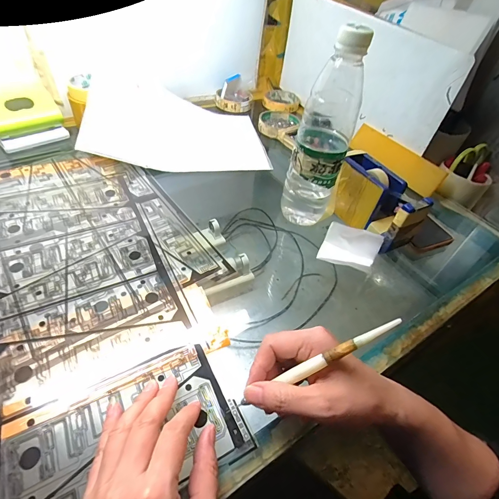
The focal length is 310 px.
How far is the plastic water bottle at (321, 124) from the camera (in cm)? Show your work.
Edge pixels: (357, 24), (298, 224)
Actual size parallel to the image plane ≈ 25.5 cm
Size in the image = √((357 − 298)² + (224 − 24)²) = 209 px
Distance = focal length × actual size / size in the image = 310 × 25.5 / 209 = 37.8 cm
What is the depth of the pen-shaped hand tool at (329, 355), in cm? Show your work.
Edge pixels: (283, 383), (398, 318)
Actual size parallel to the image plane ≈ 10.1 cm
Size in the image = √((398 − 283)² + (383 − 318)²) = 132 px
Distance = focal length × actual size / size in the image = 310 × 10.1 / 132 = 23.7 cm
